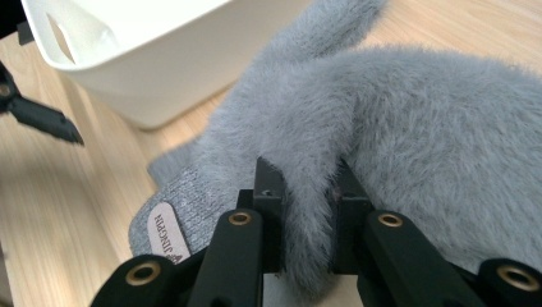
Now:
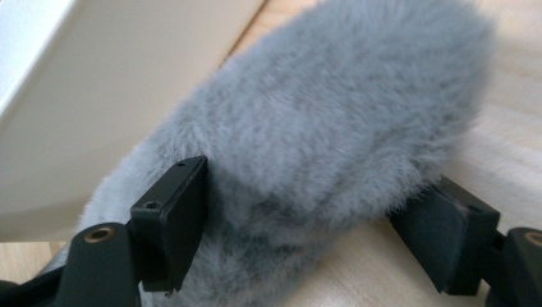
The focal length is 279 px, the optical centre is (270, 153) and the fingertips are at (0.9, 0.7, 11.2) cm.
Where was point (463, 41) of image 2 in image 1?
[444, 100]
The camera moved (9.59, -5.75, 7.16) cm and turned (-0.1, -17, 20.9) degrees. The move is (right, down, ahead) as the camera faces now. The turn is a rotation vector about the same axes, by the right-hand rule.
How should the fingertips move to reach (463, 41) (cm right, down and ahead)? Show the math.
Same point in image 1: (444, 100)
Lens distortion: small
With the camera's turn undone = (444, 100) rotated by (0.1, 17, -20.9) degrees = (544, -7)
Shift in x = 544 - 463 = 81 px
Pixels from centre = 544 - 270 = 274 px
Depth = (focal length * move right - pixels from centre * move ahead) / shift = (279 * 9.59 - 274 * 7.16) / 81 = (2675.61 - 1961.84) / 81 = 713.77 / 81 = 8.8 cm
Right of the camera = (x - centre x) * depth / focal length = (463 - 270) * 8.8 / 279 = 6.1 cm
Down from the camera = (y - centre y) * depth / focal length = (41 - 153) * 8.8 / 279 = -3.5 cm
From the fingertips = (right, down, depth) - fingertips = (6.1, -3.5, 8.8) - (0.9, 0.7, 11.2) = (5.2, -4.2, -2.4) cm
Would the fingertips close on that exact spot? no
